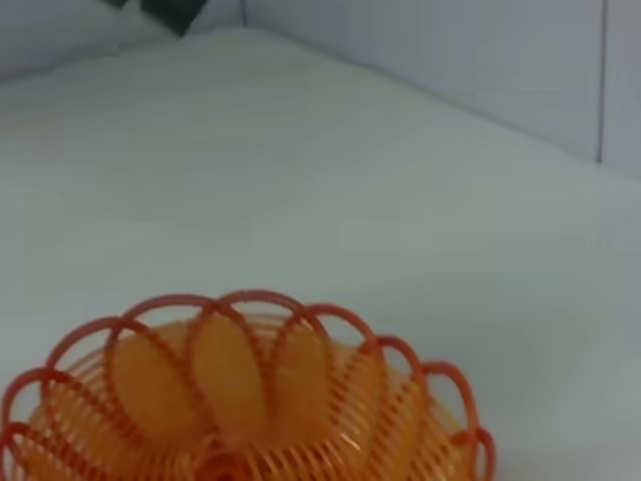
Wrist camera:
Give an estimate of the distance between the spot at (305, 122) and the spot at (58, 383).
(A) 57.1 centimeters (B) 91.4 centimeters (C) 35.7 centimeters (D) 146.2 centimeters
(C) 35.7 centimeters
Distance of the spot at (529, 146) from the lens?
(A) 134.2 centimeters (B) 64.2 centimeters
(B) 64.2 centimeters
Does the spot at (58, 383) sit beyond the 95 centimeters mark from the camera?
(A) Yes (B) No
(B) No
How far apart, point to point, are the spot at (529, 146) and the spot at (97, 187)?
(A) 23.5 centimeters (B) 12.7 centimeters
(A) 23.5 centimeters
